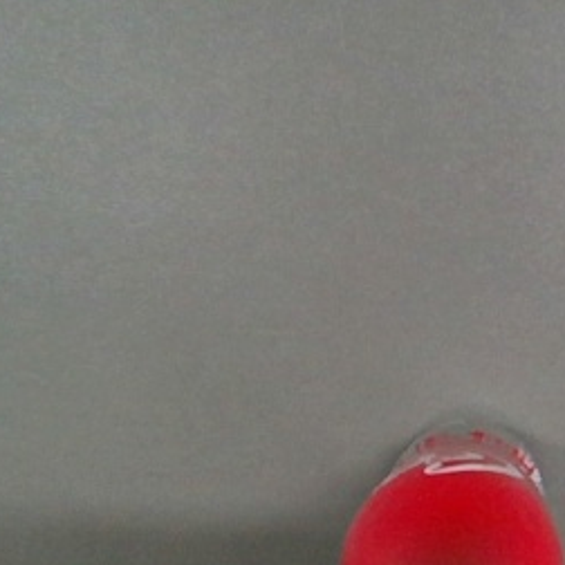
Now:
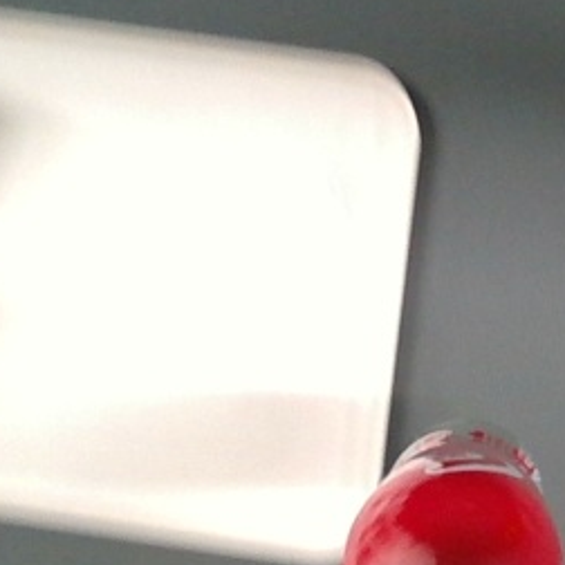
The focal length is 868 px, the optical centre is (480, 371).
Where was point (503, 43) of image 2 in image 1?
out of view
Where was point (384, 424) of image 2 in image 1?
out of view
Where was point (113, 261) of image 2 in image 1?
out of view
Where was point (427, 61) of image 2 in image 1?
out of view
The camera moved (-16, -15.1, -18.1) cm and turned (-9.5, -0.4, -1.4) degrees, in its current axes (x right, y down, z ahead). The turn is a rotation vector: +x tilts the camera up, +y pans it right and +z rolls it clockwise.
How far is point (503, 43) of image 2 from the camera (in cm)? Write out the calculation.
Match in image 1: out of view, so can't triangulate
Depth by eye ≈ 43.3 cm
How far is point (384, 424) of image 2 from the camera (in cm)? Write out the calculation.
Match in image 1: out of view, so can't triangulate
Depth by eye ≈ 47.0 cm
